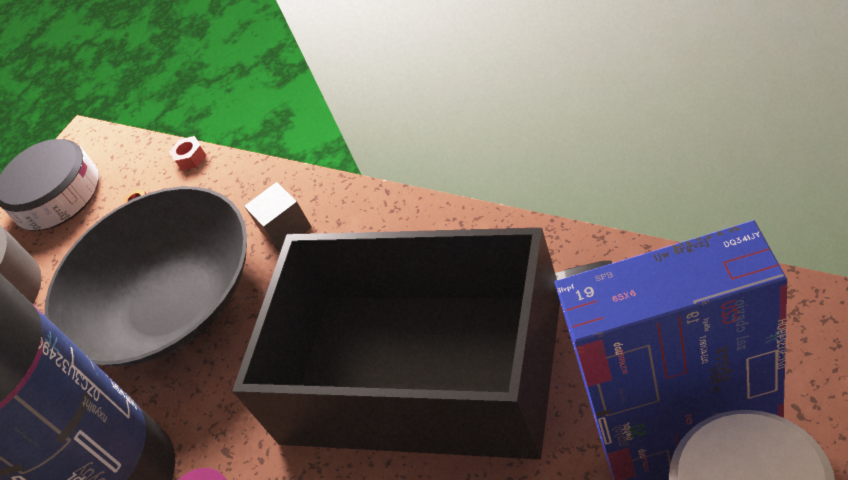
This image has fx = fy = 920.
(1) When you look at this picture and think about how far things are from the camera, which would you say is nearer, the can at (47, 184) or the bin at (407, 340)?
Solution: the bin
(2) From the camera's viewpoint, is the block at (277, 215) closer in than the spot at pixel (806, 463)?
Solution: no
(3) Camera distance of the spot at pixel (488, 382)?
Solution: ~58.7 cm
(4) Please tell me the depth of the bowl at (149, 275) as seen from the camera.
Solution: ~73.4 cm
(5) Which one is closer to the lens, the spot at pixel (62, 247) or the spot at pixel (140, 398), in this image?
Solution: the spot at pixel (140, 398)
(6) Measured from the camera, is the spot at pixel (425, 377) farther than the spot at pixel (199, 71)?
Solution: no
